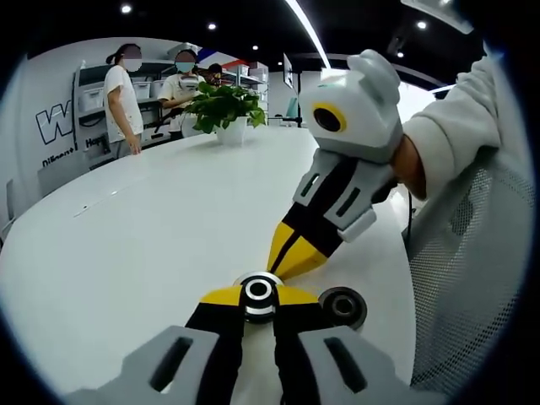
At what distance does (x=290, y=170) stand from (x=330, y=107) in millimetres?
331

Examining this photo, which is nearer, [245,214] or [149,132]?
[245,214]

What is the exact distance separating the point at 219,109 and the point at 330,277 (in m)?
0.73

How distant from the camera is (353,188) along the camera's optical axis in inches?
4.98

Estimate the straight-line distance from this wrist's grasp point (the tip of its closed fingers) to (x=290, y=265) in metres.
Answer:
0.03

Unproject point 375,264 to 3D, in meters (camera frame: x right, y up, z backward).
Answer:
(0.120, -0.066, -0.163)

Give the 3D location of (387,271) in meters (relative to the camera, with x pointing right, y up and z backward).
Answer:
(0.132, -0.072, -0.152)

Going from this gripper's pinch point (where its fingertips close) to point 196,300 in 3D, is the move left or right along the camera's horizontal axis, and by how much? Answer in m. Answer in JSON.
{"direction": "left", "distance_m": 0.064}

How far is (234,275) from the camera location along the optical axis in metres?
0.16

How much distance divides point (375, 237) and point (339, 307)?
0.14m

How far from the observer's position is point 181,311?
118 mm

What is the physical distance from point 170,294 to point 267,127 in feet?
5.18

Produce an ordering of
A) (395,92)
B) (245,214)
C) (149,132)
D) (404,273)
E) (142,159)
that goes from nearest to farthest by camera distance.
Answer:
(395,92) → (404,273) → (245,214) → (142,159) → (149,132)

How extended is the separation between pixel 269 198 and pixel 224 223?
0.09m

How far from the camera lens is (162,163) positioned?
21.34 inches

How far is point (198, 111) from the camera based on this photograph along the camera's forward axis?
650 mm

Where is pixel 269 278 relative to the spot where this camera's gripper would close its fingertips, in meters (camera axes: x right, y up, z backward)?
(-0.001, 0.001, -0.017)

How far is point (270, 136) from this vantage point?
99.4 centimetres

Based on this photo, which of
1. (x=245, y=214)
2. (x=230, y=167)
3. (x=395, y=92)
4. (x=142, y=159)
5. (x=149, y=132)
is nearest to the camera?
(x=395, y=92)

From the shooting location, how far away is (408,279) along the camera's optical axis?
13.5cm

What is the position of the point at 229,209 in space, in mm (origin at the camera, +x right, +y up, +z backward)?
(-55, -7, -267)

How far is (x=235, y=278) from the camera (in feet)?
0.51

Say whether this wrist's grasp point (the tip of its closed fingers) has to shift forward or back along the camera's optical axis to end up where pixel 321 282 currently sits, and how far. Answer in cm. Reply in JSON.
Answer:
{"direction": "forward", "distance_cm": 3.5}

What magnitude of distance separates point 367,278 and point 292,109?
2020 millimetres

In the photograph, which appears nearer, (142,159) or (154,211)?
(154,211)

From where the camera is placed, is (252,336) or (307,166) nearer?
(252,336)

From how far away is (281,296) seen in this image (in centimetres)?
9.4
